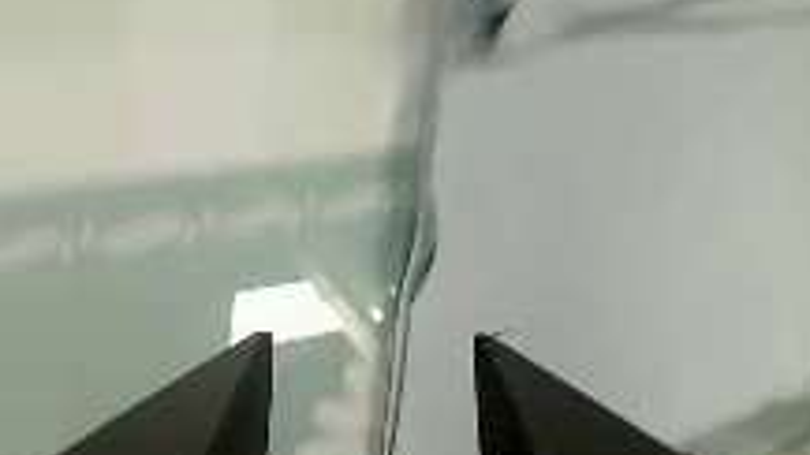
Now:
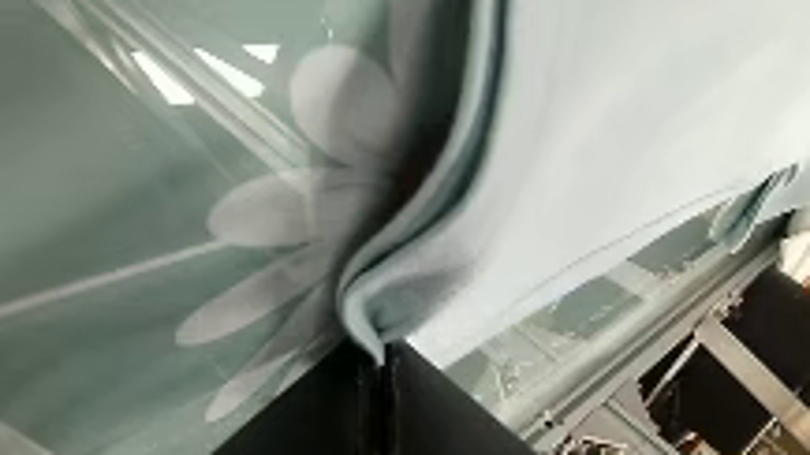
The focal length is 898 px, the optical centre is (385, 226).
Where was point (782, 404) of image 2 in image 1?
out of view
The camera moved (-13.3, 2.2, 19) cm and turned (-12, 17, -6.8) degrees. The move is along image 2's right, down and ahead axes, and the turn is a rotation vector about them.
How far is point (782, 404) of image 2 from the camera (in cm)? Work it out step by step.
Match in image 1: out of view, so can't triangulate
Depth ~ 57.4 cm
